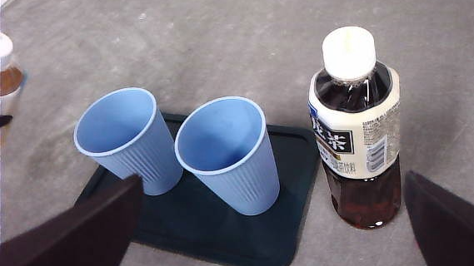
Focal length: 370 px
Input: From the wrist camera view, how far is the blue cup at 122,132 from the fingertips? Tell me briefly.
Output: Around 33.5 cm, I'd say.
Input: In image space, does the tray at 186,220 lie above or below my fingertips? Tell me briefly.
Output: The tray at 186,220 appears below the fingertips in the image.
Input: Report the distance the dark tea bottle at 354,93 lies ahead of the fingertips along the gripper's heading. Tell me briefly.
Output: Approximately 11.1 cm.
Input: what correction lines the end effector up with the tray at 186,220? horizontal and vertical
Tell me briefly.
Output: Correction is 9.2 cm to the left and 19.6 cm down.
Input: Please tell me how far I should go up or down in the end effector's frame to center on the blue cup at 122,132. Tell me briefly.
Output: Move the gripper 11.7 cm down.
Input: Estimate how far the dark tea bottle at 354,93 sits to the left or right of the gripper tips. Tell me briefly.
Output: My estimate is 4.9 cm to the right.
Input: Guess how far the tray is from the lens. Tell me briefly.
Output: That's 39.7 cm.
